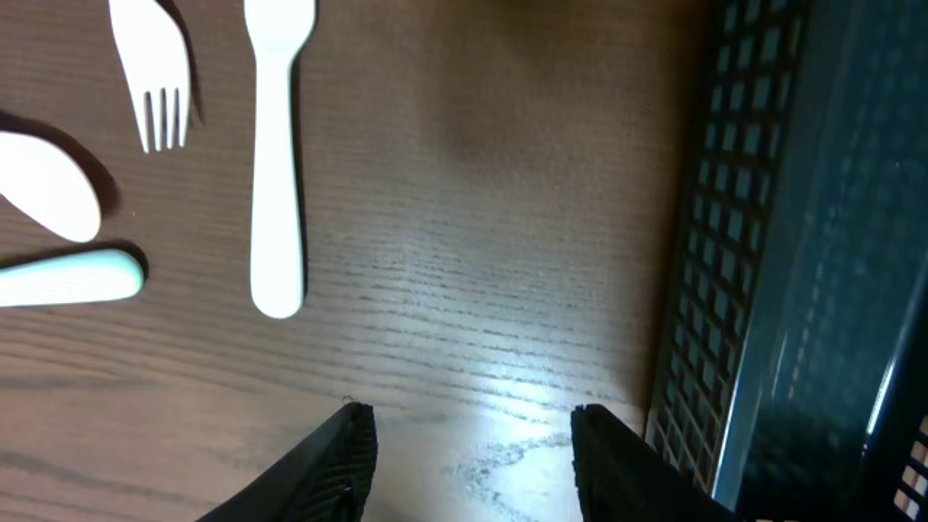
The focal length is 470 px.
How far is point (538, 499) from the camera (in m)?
0.23
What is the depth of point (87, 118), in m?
0.19
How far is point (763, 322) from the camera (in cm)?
11.4
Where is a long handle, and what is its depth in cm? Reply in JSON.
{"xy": [276, 160], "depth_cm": 18.5}
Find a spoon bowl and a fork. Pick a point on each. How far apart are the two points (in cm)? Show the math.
Spoon bowl: at (52, 189), depth ≈ 18.8 cm
Fork: at (152, 58), depth ≈ 17.6 cm
Difference in the image plane ≈ 6.8 cm
Depth difference = 18.8 - 17.6 = 1.2 cm
Straight-line distance = sqrt(difference in the image plane^2 + depth difference^2) = sqrt(6.8^2 + 1.2^2) = 6.9 cm
